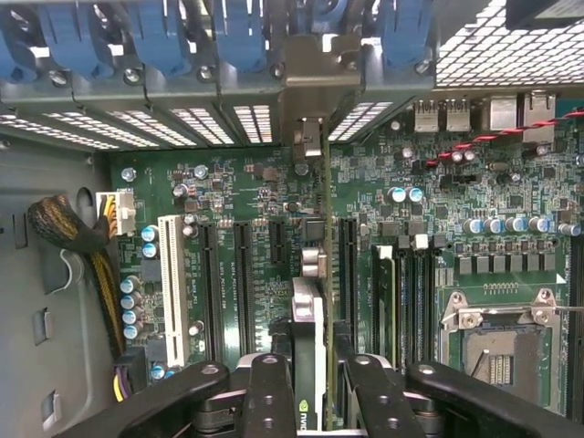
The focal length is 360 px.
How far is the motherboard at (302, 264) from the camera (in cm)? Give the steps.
Actual span ≈ 27.5 cm
Endpoints: (120, 264), (571, 266)
Span in the image = √((571 - 120)² + (266 - 264)²) = 451 px
Distance = focal length · actual span / span in the image = 360 · 27.5 / 451 = 22.0 cm
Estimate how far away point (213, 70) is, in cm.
9.9
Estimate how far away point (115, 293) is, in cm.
20.4
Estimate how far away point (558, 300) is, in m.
0.222
